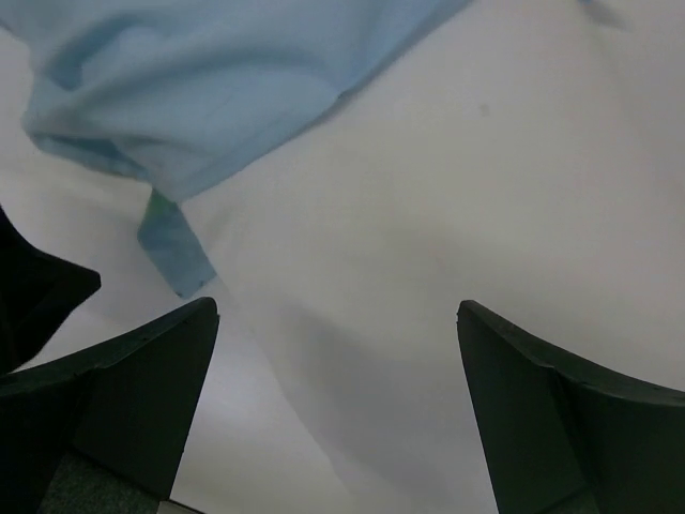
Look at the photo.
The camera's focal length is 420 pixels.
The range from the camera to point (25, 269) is 21.9 centimeters.
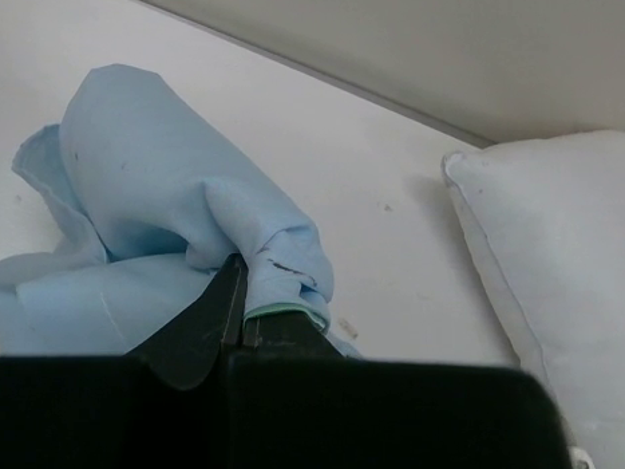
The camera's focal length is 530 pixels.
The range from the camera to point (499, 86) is 68.5 centimeters.
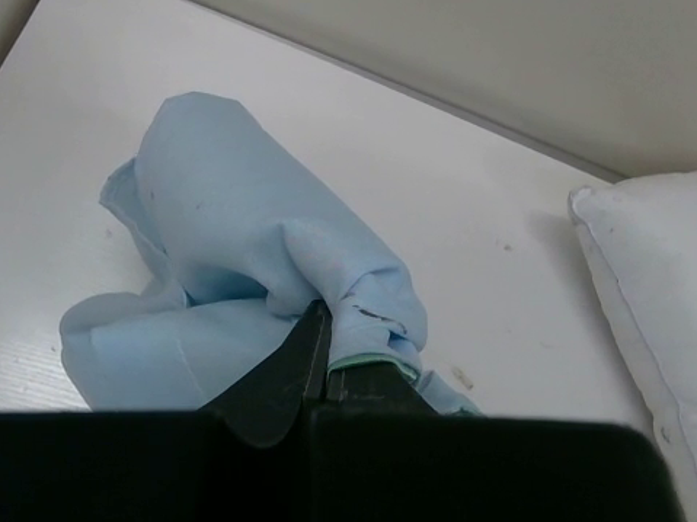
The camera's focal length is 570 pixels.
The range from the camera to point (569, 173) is 74.0 centimeters.
